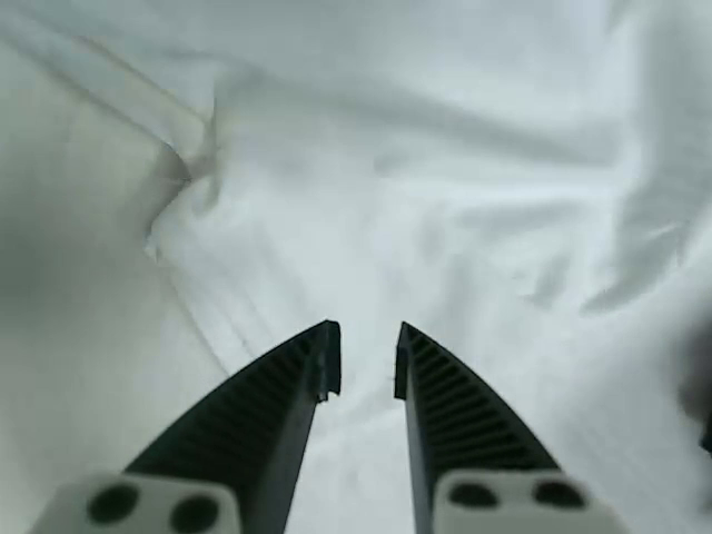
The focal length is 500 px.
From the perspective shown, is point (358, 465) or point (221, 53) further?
point (358, 465)

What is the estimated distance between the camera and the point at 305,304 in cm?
19.2

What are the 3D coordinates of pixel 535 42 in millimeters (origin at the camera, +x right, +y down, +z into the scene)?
(57, -76, 171)

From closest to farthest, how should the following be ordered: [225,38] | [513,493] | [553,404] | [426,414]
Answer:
[513,493]
[426,414]
[225,38]
[553,404]

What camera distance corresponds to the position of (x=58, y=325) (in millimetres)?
191

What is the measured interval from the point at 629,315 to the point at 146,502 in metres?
0.18

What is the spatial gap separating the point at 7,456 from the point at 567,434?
233 millimetres

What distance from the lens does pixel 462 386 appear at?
0.351 feet

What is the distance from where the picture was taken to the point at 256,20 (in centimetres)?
16.5

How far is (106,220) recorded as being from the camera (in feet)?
0.59

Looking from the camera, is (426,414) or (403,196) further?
(403,196)

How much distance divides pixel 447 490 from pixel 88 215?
0.16m

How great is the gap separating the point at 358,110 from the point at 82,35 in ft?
0.30

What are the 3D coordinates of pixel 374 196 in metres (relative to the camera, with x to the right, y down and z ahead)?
(0.002, -0.026, 0.182)

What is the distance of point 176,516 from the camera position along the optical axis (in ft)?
0.23

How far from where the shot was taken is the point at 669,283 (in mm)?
195

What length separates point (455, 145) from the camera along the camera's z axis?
17.9cm

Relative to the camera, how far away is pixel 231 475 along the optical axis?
8.2 cm

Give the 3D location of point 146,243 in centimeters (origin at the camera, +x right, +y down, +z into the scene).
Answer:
(-8.1, -0.9, 18.3)

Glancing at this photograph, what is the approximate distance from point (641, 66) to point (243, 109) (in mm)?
138

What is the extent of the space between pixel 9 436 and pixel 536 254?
0.729 feet

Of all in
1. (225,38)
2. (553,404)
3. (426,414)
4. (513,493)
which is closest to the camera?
(513,493)
